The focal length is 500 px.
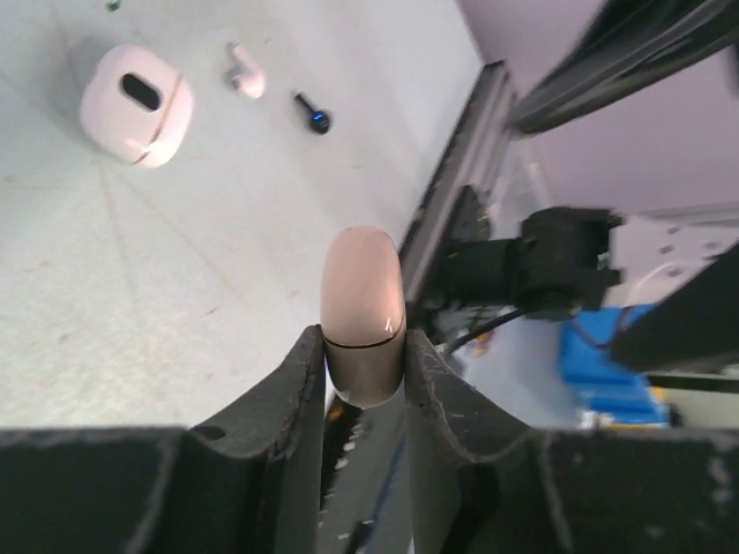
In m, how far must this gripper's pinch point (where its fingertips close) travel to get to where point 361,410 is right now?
0.24

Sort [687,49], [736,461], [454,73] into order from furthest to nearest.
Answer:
[454,73] → [687,49] → [736,461]

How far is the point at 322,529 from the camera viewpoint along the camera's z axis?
0.33 metres

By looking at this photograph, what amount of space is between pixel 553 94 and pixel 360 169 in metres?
0.28

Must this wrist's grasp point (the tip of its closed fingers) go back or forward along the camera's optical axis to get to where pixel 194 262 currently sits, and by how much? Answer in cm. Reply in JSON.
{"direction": "forward", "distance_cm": 12.0}

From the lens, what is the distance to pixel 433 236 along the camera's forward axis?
1.509 feet

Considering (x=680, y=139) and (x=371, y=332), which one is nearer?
(x=371, y=332)

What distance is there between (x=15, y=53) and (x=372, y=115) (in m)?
0.25

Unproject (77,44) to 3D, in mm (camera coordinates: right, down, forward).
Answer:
(-134, -107, 228)

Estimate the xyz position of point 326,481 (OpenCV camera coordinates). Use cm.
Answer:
(-3.0, 14.0, 33.9)

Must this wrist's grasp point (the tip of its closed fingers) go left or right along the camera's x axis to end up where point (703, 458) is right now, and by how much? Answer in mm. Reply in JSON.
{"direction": "right", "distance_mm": 22}

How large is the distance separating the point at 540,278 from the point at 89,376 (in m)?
0.31

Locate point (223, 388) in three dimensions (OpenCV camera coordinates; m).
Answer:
(-0.082, 0.062, 0.279)

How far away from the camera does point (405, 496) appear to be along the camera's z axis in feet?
1.32

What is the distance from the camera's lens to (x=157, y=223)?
0.25m

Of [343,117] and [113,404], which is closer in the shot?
[113,404]

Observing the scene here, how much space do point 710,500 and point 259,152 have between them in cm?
30.7

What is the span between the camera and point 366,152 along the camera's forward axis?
39.6 cm

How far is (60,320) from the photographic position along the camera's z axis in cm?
21.6

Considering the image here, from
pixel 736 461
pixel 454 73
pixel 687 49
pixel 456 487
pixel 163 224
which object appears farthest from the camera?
pixel 454 73

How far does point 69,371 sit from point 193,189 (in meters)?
0.11

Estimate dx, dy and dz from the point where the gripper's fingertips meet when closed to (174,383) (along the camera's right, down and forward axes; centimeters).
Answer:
(-10.0, 3.7, 10.8)

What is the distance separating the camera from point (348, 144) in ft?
1.24

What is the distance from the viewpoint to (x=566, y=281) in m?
0.38

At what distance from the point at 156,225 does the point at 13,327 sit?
7.8 centimetres

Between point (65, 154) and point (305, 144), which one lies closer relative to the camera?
point (65, 154)

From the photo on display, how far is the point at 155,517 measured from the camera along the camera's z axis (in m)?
0.04
